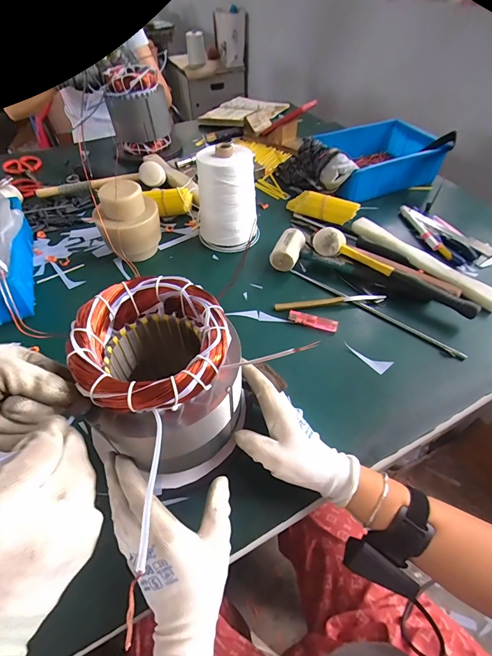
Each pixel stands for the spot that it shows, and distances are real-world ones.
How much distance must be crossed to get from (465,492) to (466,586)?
96.6 centimetres

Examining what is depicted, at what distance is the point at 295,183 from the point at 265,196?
0.087m

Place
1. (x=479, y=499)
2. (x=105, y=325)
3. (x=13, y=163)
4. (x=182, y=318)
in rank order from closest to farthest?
(x=105, y=325) < (x=182, y=318) < (x=13, y=163) < (x=479, y=499)

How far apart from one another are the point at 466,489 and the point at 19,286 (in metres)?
1.359

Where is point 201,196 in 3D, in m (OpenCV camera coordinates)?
(-0.084, -0.246, 0.621)

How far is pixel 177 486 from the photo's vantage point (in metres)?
0.367

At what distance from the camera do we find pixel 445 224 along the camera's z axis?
70.5 centimetres

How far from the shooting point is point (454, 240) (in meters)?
0.673

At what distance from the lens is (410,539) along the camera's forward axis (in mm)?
325

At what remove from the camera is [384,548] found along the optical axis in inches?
13.37

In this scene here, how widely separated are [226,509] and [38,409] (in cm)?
19.3

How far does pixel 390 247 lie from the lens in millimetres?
640

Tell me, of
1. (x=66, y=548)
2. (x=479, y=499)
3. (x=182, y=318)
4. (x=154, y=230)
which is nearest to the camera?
(x=66, y=548)

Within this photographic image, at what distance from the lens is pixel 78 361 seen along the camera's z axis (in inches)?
10.15

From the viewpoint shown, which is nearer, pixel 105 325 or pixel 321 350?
pixel 105 325

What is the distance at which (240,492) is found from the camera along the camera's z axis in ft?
1.231

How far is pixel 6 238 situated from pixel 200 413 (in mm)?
453

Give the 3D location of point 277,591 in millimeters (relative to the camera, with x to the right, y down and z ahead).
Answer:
(90, 749, 939)

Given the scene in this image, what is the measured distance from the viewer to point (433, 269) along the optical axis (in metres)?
0.607

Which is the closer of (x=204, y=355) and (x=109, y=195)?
(x=204, y=355)

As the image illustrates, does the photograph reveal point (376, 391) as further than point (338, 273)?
No

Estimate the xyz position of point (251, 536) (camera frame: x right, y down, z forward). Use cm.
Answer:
(0.5, 22.2, 35.1)

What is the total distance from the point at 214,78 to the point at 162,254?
2.379 m
